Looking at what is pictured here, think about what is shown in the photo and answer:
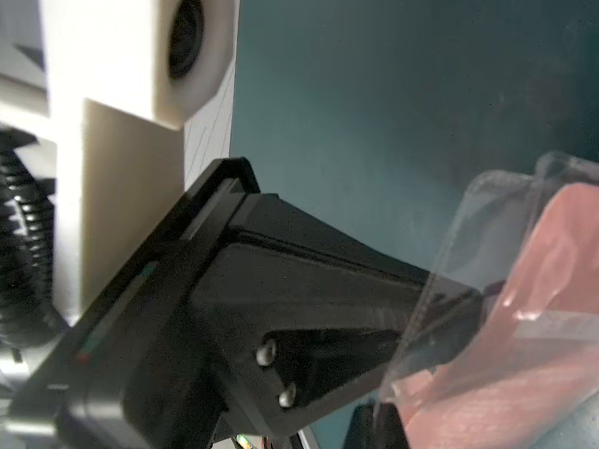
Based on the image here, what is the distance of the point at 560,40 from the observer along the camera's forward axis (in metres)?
0.14

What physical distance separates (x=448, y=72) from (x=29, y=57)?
0.580ft

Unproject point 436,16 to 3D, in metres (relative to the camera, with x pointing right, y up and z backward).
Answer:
(0.075, 0.105, -0.198)

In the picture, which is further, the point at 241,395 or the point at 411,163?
the point at 411,163

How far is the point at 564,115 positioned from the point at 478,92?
46 mm

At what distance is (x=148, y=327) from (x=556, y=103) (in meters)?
0.16

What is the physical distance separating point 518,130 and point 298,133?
0.24 m

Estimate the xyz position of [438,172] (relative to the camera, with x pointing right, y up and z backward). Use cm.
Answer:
(7.7, 2.6, -20.1)

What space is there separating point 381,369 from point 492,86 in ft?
0.43

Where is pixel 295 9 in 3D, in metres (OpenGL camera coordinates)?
(-0.001, 0.193, -0.372)

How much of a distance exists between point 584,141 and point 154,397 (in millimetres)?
159

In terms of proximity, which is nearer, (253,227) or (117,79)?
(117,79)

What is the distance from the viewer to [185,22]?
0.243ft

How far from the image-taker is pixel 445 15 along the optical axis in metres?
0.19

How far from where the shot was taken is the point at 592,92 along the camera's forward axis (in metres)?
0.13

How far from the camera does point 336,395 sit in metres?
0.12

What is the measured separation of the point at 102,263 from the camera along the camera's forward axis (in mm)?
106

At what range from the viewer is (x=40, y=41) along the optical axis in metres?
0.07

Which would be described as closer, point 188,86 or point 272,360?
point 188,86

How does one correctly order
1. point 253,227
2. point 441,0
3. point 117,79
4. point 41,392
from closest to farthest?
point 117,79 → point 41,392 → point 253,227 → point 441,0

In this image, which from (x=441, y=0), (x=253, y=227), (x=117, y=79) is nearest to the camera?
(x=117, y=79)

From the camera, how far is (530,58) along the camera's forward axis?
0.15 m

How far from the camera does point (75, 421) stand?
0.09 metres
